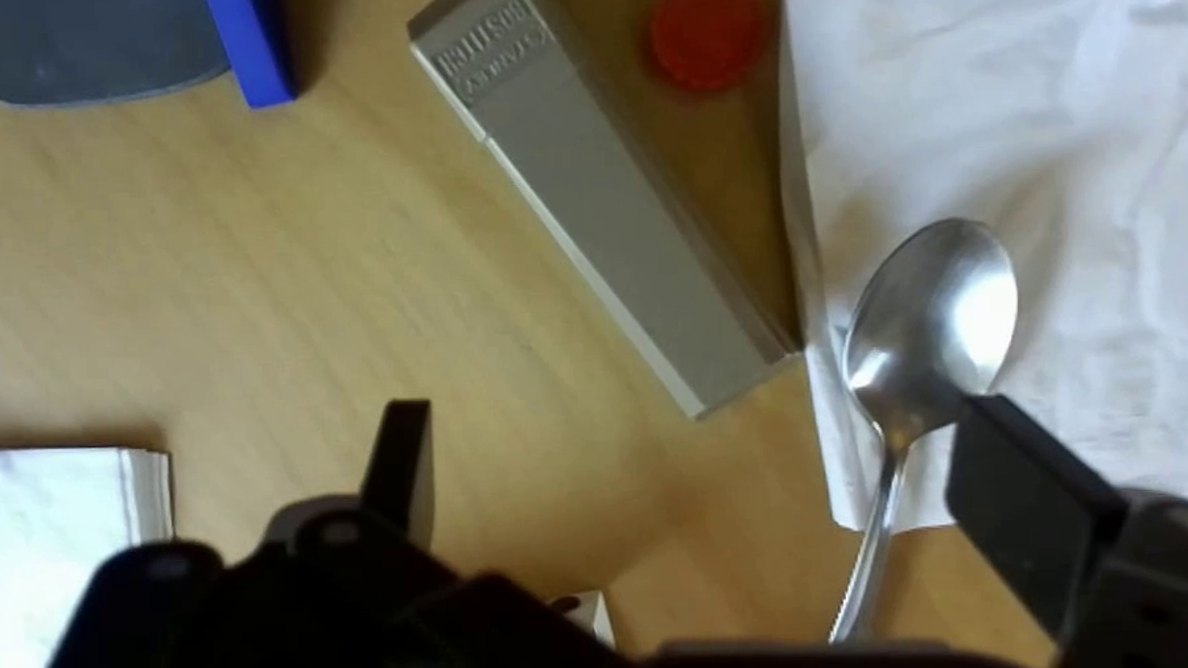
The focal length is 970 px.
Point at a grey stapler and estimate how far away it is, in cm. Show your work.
Position in the image: (595, 193)
Opposite edges: (545, 225), (650, 151)
Size in the image = √((650 − 545)² + (225 − 151)²) = 128 px
Physical size ≈ 3.1 cm
Depth = focal length × physical size / size in the image = 970 × 3.1 / 128 = 23.5 cm
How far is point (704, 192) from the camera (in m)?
0.280
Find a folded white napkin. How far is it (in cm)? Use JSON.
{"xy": [1117, 159], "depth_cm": 25.2}
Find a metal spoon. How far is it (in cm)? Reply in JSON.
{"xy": [924, 324], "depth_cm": 25.1}
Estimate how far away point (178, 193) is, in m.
0.308
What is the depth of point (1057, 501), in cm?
12.8
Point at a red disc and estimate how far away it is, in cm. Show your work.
Position in the image: (706, 31)
Opposite edges: (653, 5), (761, 61)
Size in the image = √((761 − 653)² + (61 − 5)²) = 122 px
Physical size ≈ 3.4 cm
Depth = focal length × physical size / size in the image = 970 × 3.4 / 122 = 27.0 cm
